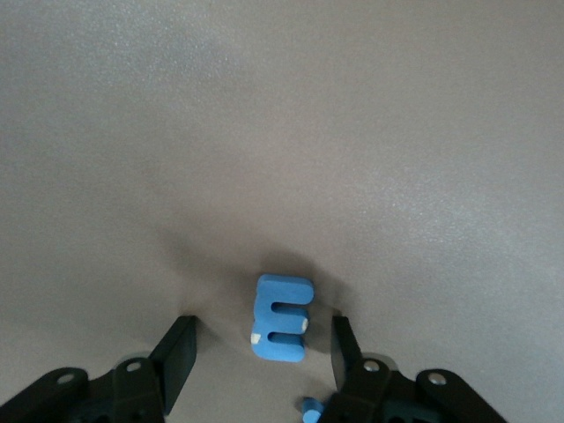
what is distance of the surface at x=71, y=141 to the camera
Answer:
I'd estimate 135 millimetres.
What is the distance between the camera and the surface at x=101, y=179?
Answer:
Maybe 138 millimetres.
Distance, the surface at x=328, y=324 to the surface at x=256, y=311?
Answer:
Estimated: 34 millimetres.
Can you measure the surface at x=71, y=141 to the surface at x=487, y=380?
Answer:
Looks like 213 millimetres.
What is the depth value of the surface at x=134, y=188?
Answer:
Maybe 139 millimetres.
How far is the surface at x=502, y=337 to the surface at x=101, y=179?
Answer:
Roughly 190 millimetres in a straight line.
